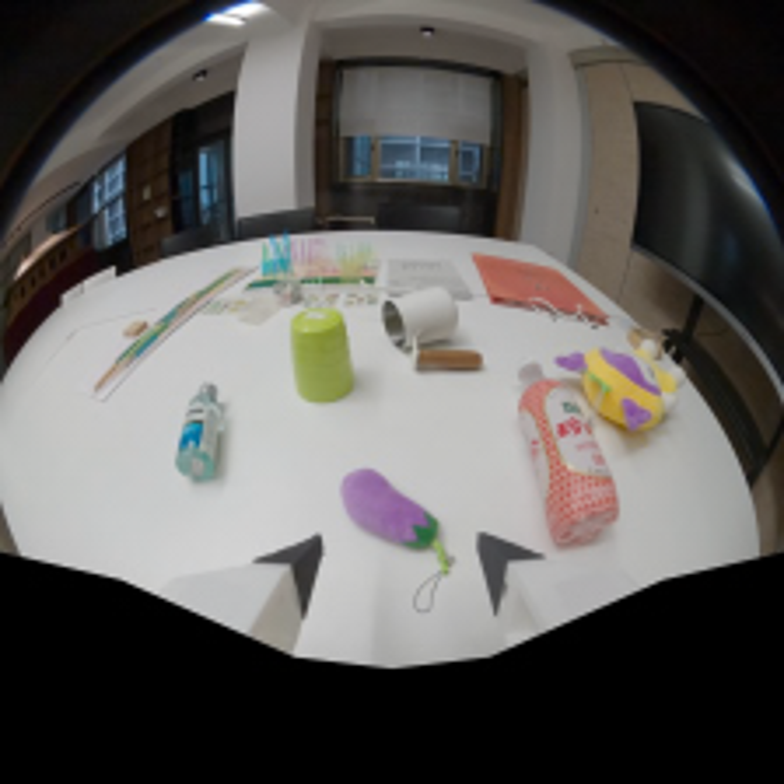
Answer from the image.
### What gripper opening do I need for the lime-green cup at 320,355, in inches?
2.4 in or so.

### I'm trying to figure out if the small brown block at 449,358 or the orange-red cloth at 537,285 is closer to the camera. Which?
The small brown block is closer to the camera.

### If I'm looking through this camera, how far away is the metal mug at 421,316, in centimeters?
I'd estimate 38.5 cm.

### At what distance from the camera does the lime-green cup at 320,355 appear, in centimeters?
It's roughly 30.9 cm from the lens.

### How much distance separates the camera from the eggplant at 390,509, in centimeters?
About 21.1 cm from the camera.

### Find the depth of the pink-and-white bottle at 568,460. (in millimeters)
208 mm.

